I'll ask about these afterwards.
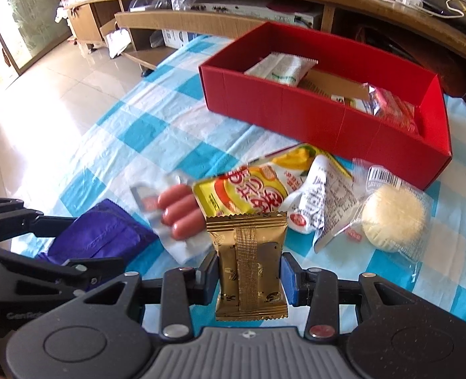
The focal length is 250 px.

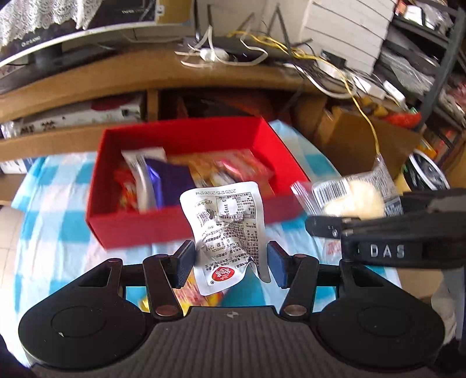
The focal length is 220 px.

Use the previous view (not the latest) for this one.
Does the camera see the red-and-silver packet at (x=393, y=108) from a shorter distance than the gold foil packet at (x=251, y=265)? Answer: No
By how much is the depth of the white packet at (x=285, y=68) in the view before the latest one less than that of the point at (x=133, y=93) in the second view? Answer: 4.0 inches
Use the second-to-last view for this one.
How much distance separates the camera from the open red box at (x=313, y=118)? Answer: 9.2 inches
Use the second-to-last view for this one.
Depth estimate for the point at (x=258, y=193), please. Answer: 8.7 inches
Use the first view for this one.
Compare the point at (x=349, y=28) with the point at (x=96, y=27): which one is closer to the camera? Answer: The point at (x=349, y=28)
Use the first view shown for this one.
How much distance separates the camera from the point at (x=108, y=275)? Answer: 6.0 inches
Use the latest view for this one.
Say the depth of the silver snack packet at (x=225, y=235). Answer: 5.8 inches
